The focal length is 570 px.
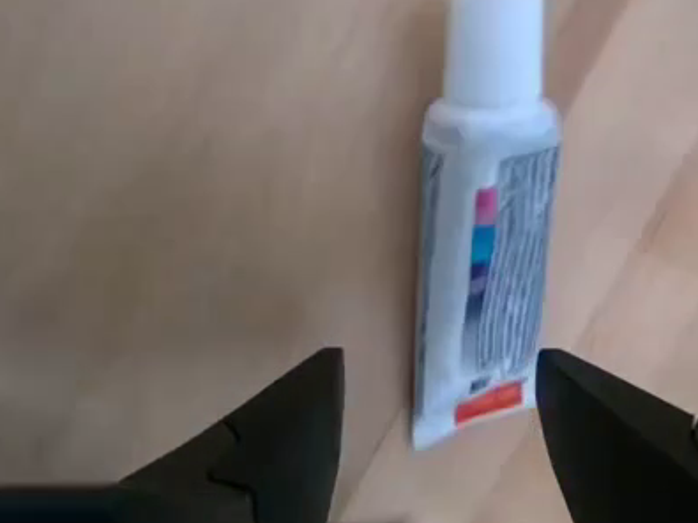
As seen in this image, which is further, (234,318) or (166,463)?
(234,318)

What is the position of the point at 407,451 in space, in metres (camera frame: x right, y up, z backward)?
(0.014, -0.044, -0.131)

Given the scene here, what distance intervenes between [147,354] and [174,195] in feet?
0.089

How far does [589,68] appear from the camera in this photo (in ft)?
0.384

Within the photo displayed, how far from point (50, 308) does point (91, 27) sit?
4.0cm

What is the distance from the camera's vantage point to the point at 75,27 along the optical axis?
7.8 centimetres

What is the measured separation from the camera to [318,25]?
91 millimetres

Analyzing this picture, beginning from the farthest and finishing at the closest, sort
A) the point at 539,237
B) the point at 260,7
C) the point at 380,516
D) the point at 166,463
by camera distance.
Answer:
the point at 380,516 > the point at 539,237 > the point at 260,7 > the point at 166,463

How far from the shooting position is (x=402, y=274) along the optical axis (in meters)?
0.114

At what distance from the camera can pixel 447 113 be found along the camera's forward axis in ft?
0.323

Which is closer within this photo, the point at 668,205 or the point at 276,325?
the point at 276,325

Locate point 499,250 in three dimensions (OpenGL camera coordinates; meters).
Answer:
(0.029, 0.002, -0.108)

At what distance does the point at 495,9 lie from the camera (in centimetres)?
9.0

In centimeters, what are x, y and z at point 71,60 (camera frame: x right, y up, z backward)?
(-3.7, 2.7, -7.9)

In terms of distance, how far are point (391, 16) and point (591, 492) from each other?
0.266 feet

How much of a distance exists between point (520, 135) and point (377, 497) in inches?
3.44

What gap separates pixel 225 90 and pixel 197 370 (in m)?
0.047

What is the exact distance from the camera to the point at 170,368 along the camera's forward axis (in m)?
0.099

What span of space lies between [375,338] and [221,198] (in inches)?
1.69

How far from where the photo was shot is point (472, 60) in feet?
0.309

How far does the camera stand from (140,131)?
0.086 meters

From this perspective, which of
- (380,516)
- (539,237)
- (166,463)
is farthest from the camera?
(380,516)

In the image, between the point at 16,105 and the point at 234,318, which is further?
the point at 234,318
